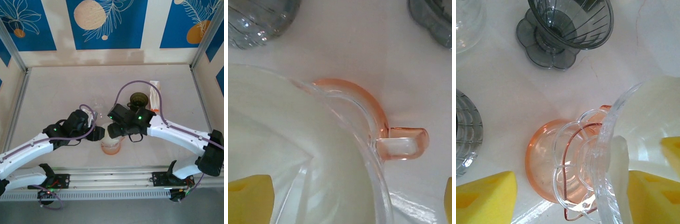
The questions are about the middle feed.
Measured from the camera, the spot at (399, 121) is 238 millimetres away.
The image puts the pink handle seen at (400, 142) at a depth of 171 millimetres.
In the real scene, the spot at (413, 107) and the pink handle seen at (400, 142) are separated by 73 millimetres, point to point.
